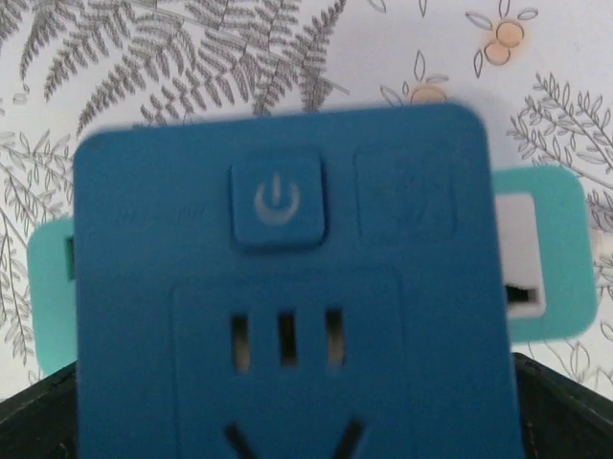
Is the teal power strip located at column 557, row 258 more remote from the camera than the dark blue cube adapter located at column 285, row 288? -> yes
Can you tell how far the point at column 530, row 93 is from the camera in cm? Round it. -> about 15 centimetres
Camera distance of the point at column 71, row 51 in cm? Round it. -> about 15 centimetres
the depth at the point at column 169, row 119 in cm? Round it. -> about 15 centimetres
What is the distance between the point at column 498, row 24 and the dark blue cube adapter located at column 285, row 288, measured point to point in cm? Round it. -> about 14 centimetres
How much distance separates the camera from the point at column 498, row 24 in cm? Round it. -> about 15 centimetres
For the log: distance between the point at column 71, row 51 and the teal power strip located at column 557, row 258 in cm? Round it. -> about 18 centimetres
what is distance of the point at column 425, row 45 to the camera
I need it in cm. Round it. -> about 15 centimetres
